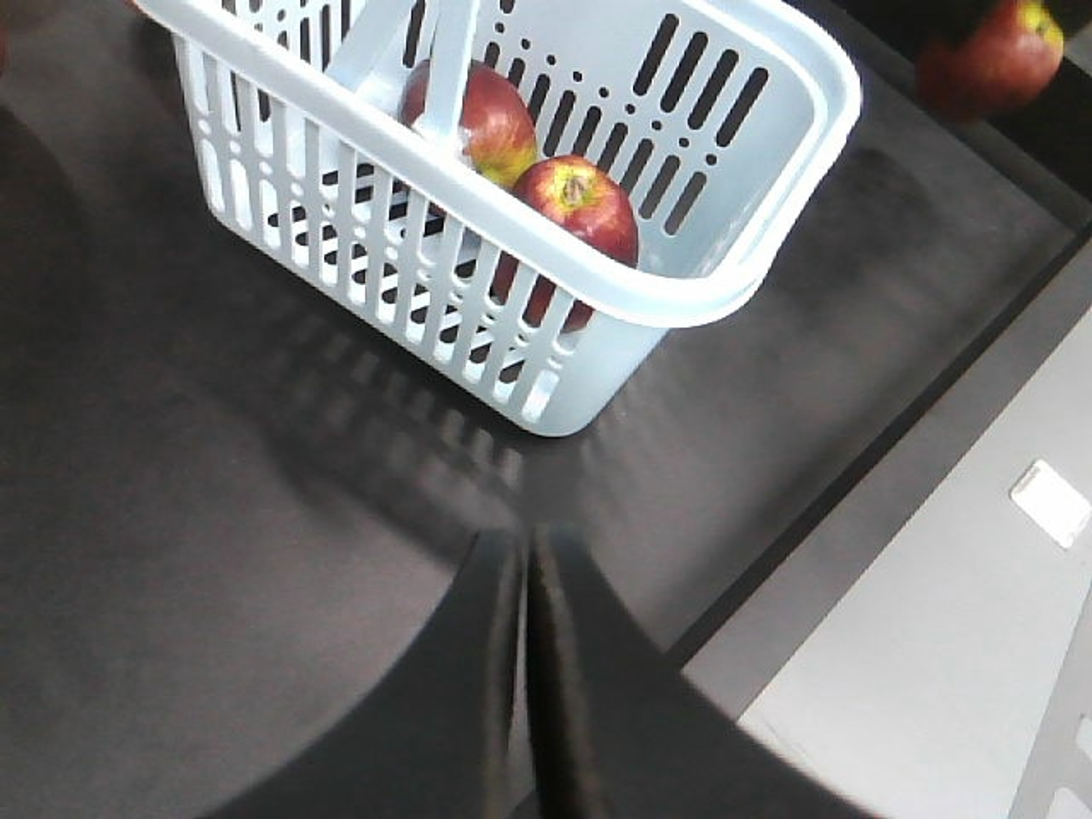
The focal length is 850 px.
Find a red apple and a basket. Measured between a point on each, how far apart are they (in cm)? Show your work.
Red apple: pixel (987, 75), depth ~ 52.9 cm
Basket: pixel (719, 111), depth ~ 41.4 cm
Gap across the image ~ 20.0 cm
Depth gap = 52.9 - 41.4 = 11.5 cm
Straight-line distance = sqrt(gap across the image**2 + depth gap**2) = sqrt(20.0**2 + 11.5**2) = 23.1 cm
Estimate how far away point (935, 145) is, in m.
0.618
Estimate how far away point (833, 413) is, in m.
0.450
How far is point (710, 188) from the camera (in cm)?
43.6
